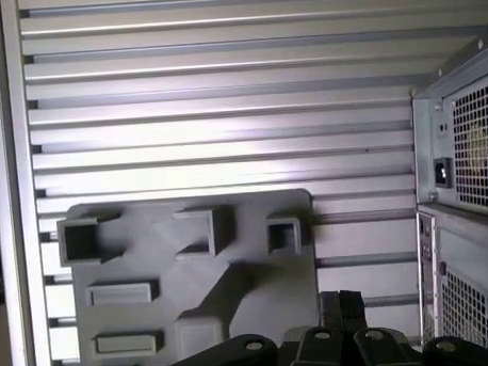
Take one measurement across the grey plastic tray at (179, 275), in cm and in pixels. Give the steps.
Actual size ≈ 21.6 cm
Edges: (75, 301), (313, 256)
Size in pixels = √((313 − 75)² + (301 − 256)²) = 242 px
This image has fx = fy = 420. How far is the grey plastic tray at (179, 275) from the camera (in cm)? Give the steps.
Depth = focal length × actual size ÷ size in pixels = 420 × 21.6 ÷ 242 = 37.5 cm
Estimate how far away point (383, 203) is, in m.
0.377
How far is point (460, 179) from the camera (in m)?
0.302
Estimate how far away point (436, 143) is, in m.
0.348
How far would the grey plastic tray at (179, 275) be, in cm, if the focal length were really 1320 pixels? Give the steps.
Depth = focal length × actual size ÷ size in pixels = 1320 × 21.6 ÷ 242 = 117.8 cm
